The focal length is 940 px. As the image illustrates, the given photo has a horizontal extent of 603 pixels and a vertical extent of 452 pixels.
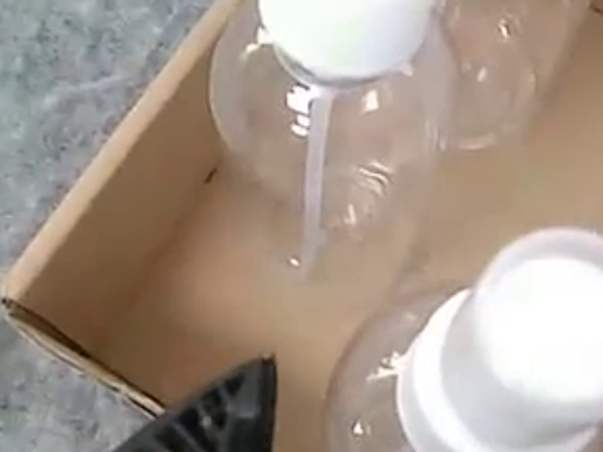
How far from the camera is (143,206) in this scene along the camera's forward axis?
0.234 meters

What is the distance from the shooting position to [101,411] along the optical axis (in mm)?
232

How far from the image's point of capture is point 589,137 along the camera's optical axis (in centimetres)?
25.7

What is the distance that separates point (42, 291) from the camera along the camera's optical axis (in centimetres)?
21.0

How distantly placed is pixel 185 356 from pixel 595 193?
118 millimetres

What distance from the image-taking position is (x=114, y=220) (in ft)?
0.736

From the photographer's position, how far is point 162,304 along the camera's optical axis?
246 millimetres

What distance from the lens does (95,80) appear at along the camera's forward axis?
26.1cm

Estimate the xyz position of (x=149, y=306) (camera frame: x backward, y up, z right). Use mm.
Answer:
(-246, -21, -39)

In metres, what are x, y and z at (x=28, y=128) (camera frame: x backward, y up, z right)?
(-0.257, 0.026, -0.072)

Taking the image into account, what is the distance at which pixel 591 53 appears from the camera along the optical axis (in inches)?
10.45

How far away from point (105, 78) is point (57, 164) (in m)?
0.027

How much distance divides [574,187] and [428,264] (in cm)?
4.6

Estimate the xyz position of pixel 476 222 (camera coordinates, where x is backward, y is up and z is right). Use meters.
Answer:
(-0.249, 0.001, 0.047)

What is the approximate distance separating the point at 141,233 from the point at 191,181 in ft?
0.068

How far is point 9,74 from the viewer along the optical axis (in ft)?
0.862

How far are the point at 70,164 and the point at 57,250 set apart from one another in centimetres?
5.0

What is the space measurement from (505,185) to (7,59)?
0.139 m
